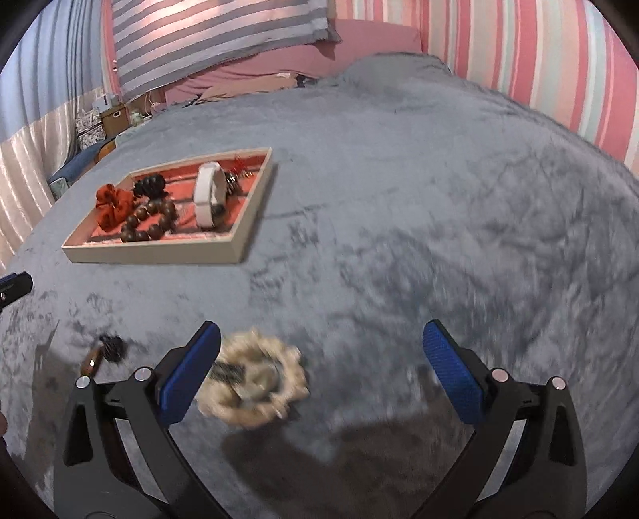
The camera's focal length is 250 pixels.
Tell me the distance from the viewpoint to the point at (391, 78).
0.819 m.
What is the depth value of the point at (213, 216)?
0.277 m.
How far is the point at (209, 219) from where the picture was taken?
0.269 m.
